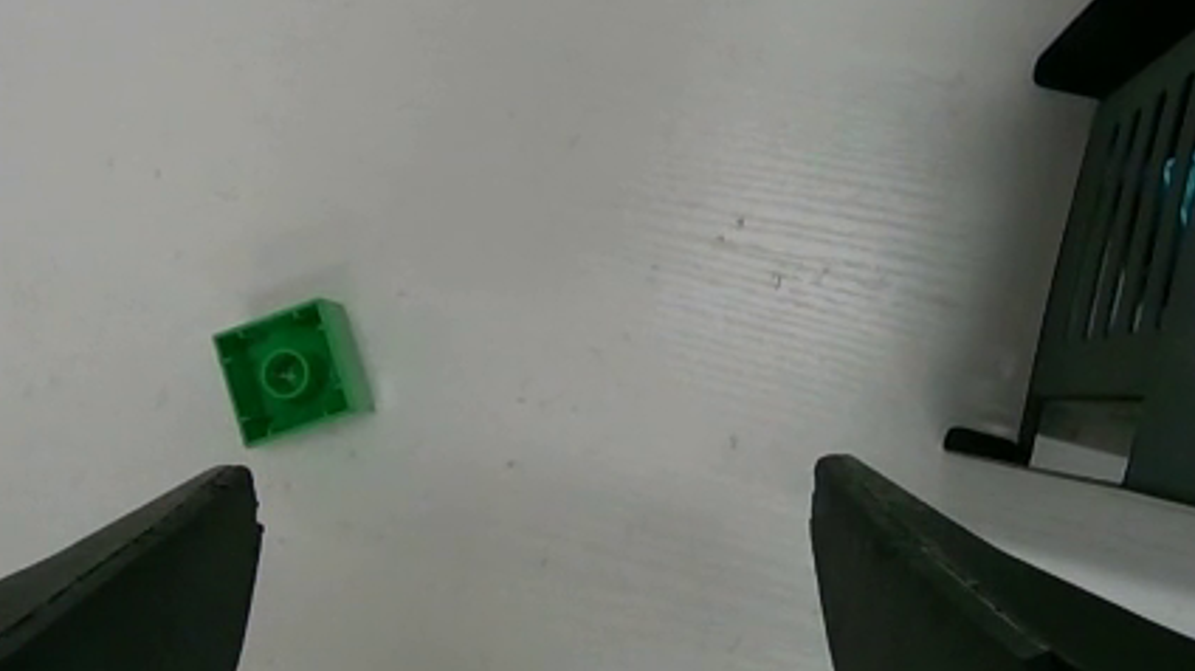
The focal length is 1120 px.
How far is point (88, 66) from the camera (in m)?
0.327
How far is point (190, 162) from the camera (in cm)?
32.1
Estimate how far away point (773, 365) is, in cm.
29.8
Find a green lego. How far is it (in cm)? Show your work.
Position in the image: (294, 373)
Endpoints: (230, 389), (357, 351)
Size in pixels = √((357 - 230)² + (389 - 351)²) = 133 px
Physical size ≈ 3.5 cm
Depth = focal length · physical size / size in pixels = 1120 · 3.5 / 133 = 29.5 cm
